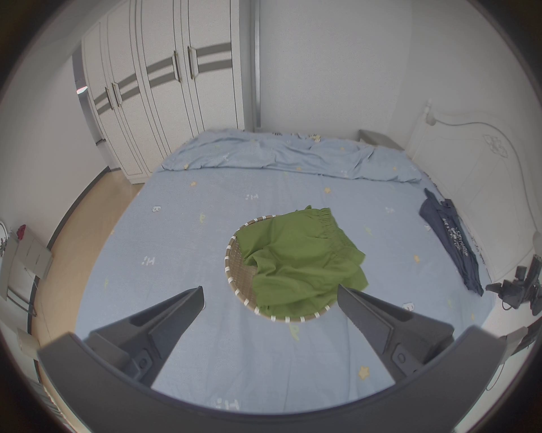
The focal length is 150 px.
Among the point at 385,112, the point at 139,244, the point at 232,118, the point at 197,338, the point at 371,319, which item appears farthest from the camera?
the point at 385,112

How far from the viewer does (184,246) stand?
0.42 metres

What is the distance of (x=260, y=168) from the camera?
0.71 metres

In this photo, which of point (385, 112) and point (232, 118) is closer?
point (232, 118)

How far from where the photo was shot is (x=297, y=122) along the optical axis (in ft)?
4.63

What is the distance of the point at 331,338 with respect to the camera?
266mm

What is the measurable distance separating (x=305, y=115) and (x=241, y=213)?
1428mm

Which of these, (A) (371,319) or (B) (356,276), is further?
(B) (356,276)

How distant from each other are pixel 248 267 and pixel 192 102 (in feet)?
4.01

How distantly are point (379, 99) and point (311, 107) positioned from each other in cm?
78.8

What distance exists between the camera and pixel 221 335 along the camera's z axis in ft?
0.89

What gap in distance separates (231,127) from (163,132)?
2.068 ft

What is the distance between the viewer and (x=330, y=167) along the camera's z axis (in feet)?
2.25

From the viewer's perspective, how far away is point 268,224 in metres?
0.37

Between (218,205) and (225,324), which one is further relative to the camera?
(218,205)

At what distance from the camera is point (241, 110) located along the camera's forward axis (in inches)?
36.27

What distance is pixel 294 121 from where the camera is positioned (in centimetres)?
140.0

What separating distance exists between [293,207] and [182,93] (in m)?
1.17

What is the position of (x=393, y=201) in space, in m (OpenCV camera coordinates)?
(0.595, -0.073, 0.581)

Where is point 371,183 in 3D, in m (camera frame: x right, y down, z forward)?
(0.526, -0.173, 0.664)

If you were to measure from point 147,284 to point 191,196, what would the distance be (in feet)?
1.23

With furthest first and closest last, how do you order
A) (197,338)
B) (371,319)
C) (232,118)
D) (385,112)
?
(385,112) → (232,118) → (197,338) → (371,319)

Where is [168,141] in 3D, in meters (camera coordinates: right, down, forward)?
(-0.911, -0.678, 1.060)
